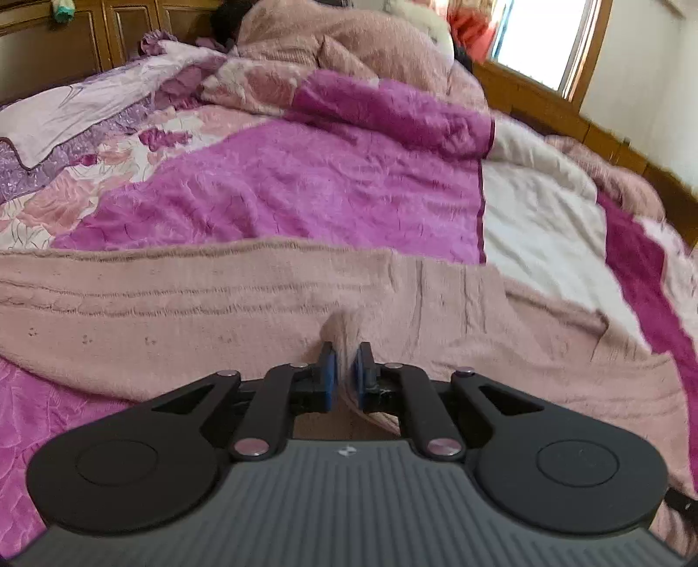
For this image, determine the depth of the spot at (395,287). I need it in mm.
264

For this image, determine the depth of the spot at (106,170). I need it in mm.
315

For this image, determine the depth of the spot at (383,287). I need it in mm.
262

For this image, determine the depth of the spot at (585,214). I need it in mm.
494

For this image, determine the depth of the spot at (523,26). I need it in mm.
1799

